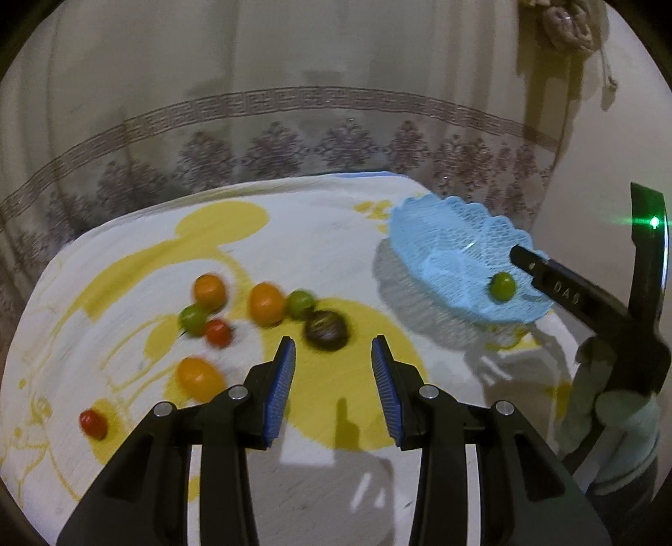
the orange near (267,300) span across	3.5 cm
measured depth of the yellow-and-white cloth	35.6 cm
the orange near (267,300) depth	23.1 cm
